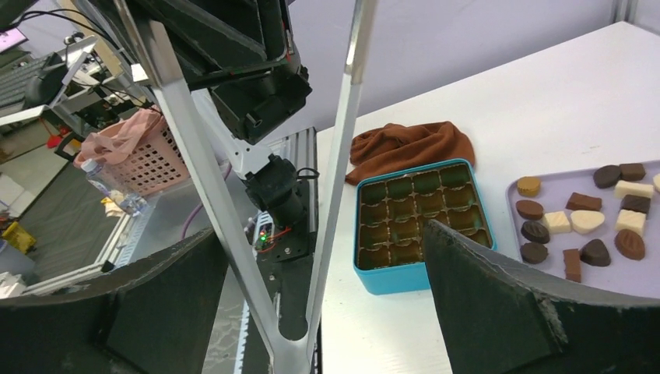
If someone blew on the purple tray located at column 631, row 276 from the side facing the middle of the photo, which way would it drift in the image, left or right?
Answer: right
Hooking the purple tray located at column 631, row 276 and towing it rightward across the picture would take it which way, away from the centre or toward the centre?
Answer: away from the centre
